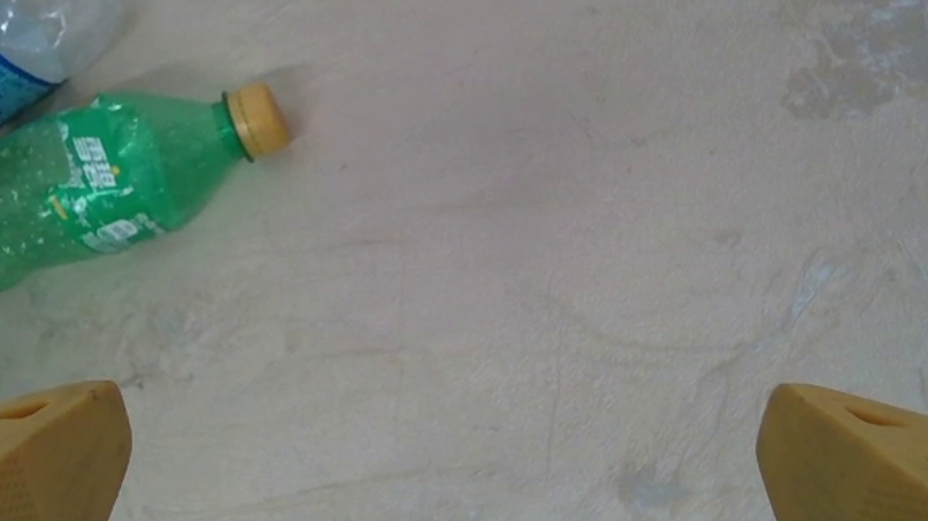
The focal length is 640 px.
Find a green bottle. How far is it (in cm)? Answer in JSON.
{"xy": [113, 173], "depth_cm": 24.1}
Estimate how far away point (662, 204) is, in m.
0.244
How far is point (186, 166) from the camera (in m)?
0.259
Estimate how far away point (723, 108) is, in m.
0.249
